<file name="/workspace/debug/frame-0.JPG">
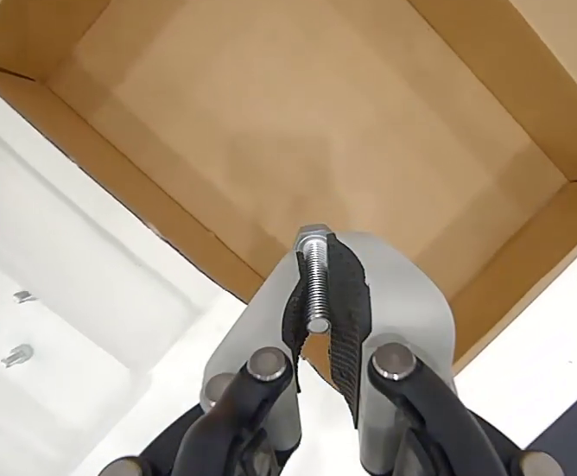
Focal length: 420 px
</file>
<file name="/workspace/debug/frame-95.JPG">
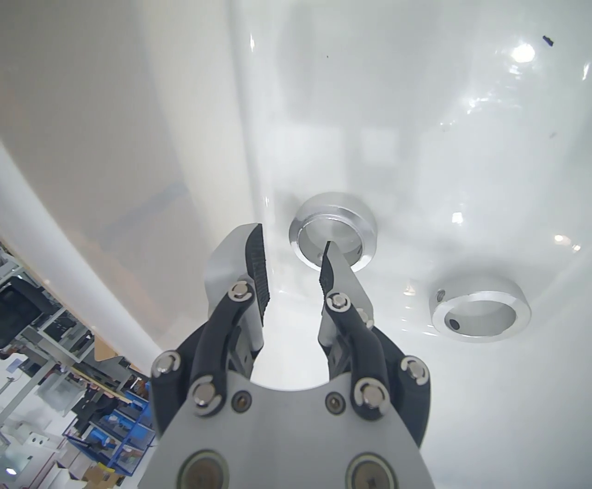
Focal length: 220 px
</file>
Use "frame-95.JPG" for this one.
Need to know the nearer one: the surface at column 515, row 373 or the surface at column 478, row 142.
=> The surface at column 478, row 142
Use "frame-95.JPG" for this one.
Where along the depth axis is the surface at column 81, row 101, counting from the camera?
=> 8.4 centimeters
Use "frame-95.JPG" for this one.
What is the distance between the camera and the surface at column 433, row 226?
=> 11.3 centimeters
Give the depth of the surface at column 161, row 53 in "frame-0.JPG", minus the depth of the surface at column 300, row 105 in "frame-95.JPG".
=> 19.2 centimeters
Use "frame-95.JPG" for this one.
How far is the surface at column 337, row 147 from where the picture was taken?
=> 10.5 centimeters
